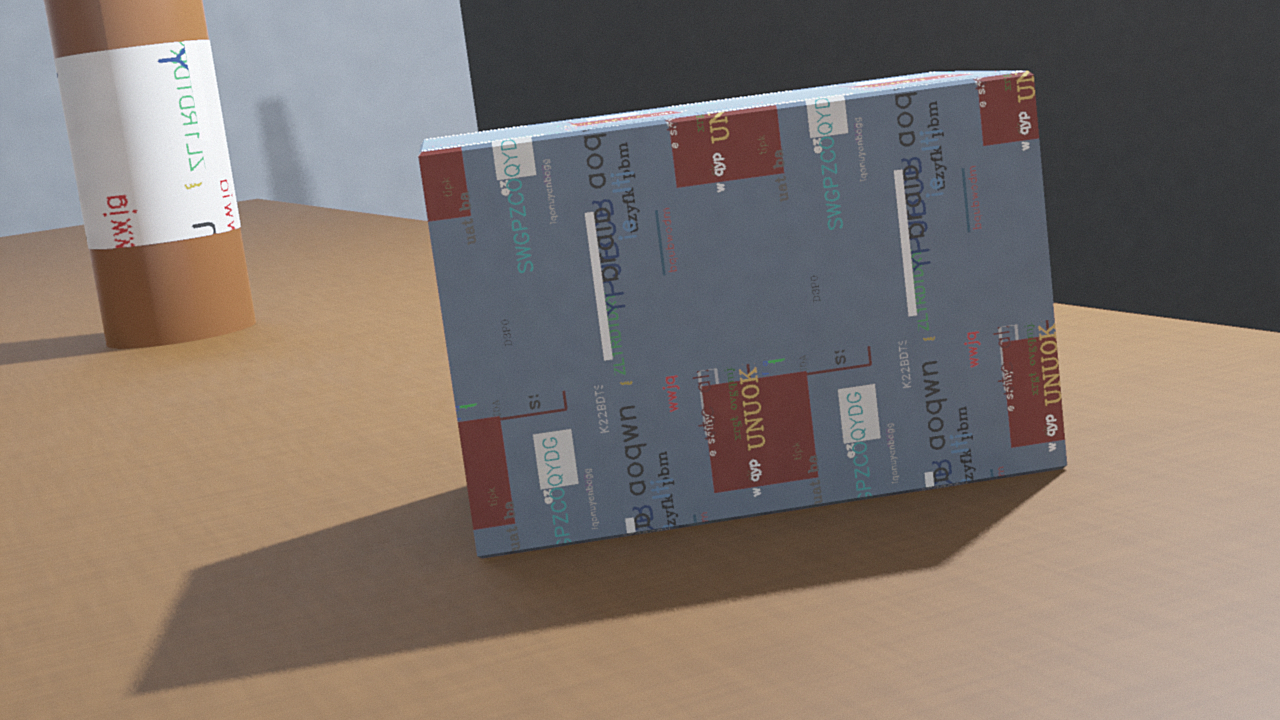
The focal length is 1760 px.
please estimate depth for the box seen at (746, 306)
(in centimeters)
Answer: about 32.6 cm
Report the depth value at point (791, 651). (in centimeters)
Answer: about 25.9 cm
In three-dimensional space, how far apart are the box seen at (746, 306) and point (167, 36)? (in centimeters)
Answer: about 41.9 cm
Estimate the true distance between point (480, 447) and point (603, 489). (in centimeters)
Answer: about 2.4 cm
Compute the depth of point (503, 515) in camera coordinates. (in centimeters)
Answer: about 32.7 cm
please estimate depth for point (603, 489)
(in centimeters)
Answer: about 32.9 cm
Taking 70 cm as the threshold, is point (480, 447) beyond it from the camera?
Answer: no
